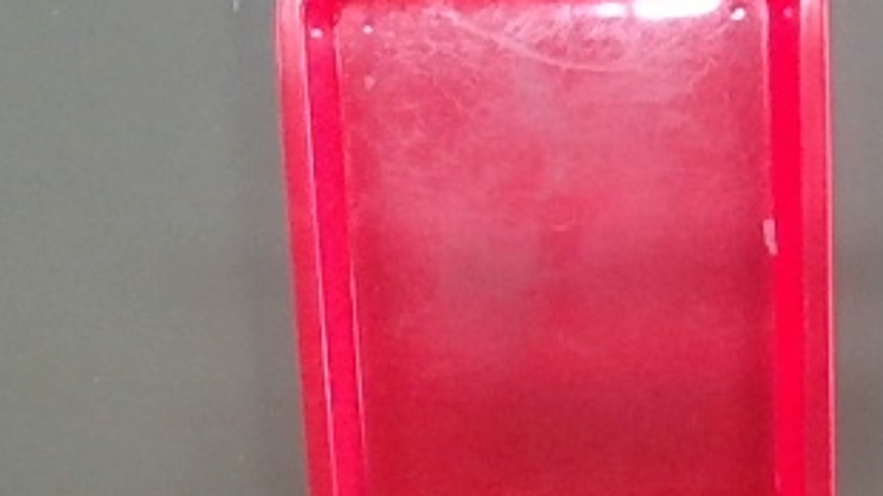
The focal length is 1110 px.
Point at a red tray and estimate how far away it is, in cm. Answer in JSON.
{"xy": [556, 141], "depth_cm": 56.4}
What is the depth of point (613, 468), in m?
0.583
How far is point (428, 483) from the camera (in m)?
0.586
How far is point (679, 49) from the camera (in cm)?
55.7
